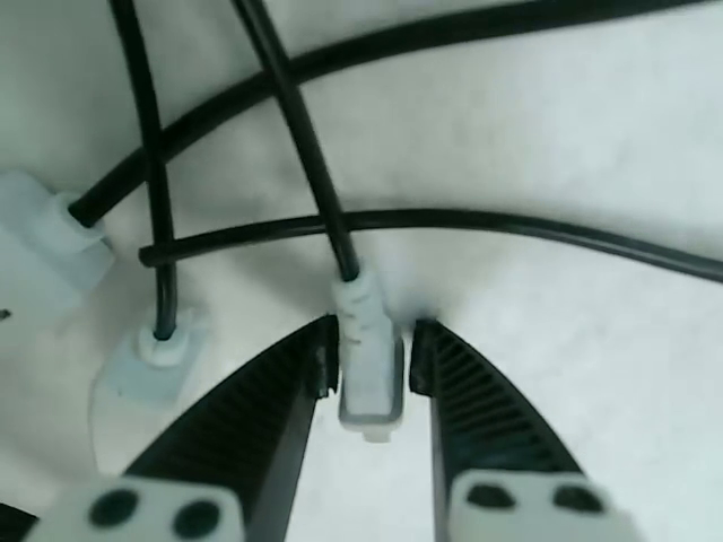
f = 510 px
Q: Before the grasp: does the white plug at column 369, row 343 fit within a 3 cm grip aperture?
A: yes
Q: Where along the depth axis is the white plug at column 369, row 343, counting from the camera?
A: 11.4 cm
